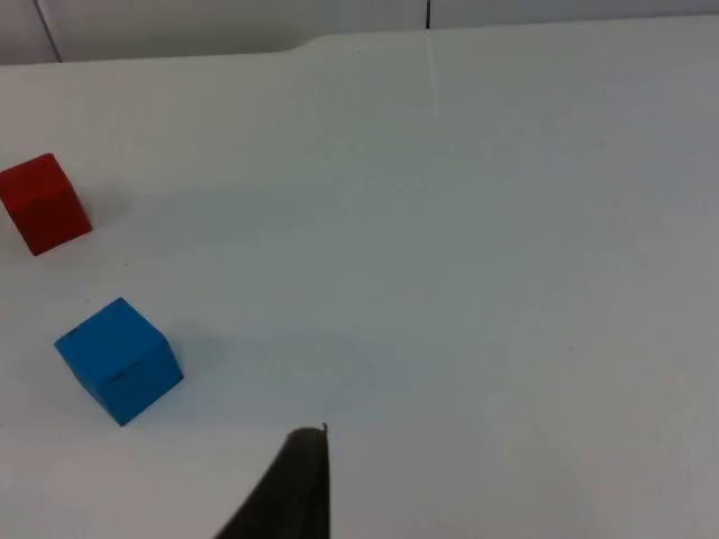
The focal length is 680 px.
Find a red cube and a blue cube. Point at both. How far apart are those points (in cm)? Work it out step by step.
Red cube: pixel (41, 201), depth ~ 51.0 cm
Blue cube: pixel (116, 353), depth ~ 41.6 cm
Difference in the image plane ~ 13.6 cm
Depth difference = 51.0 - 41.6 = 9.4 cm
Distance = sqrt(difference in the image plane**2 + depth difference**2) = sqrt(13.6**2 + 9.4**2) = 16.5 cm
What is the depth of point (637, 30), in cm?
71.4
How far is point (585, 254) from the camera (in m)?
0.519
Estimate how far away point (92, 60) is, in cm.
75.0
